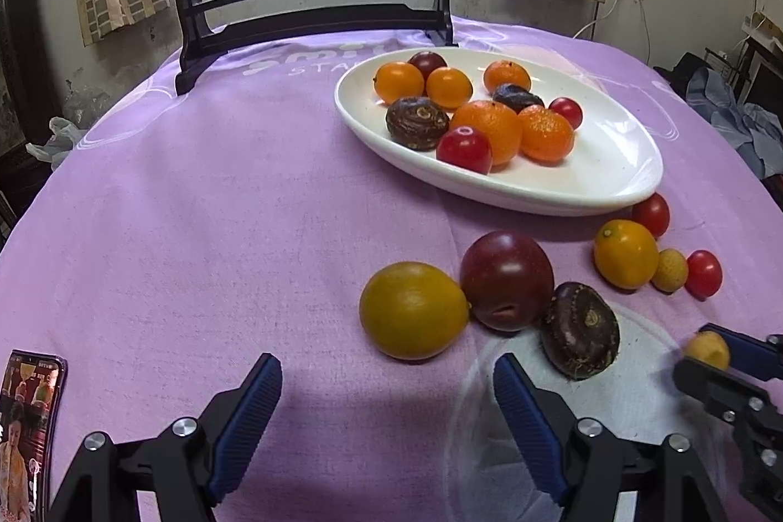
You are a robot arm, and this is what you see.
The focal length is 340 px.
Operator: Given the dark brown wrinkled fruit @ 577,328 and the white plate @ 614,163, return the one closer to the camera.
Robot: The dark brown wrinkled fruit.
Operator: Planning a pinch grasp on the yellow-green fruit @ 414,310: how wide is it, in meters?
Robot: 0.039m.
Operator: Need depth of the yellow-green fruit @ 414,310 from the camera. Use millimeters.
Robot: 119mm.
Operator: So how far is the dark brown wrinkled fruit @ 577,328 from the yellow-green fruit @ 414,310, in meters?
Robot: 0.070m.
